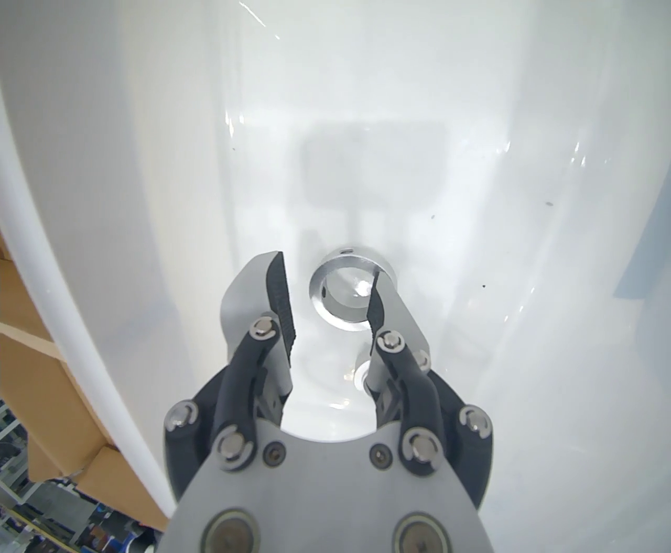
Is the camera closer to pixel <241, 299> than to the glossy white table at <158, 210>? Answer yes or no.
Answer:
yes
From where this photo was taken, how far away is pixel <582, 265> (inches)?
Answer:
about 4.9 in
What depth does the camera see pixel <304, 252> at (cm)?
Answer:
about 15.3 cm
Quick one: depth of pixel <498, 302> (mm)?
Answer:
about 141 mm
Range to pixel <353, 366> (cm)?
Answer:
about 18.5 cm
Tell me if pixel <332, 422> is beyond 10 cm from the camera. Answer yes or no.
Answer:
yes
